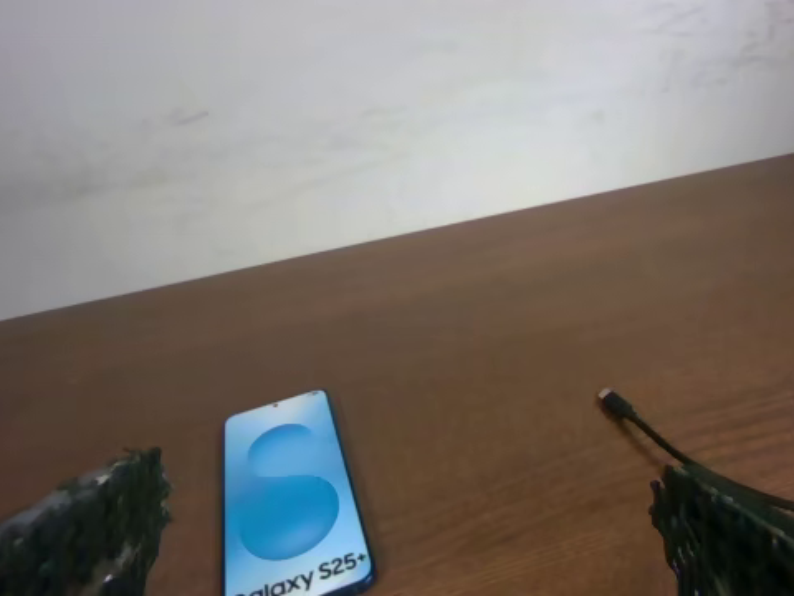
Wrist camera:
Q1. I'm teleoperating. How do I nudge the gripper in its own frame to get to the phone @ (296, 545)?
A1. 2.6 in to the left, 6.7 in down, 5.0 in forward

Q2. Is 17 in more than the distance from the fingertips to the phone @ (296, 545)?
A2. yes

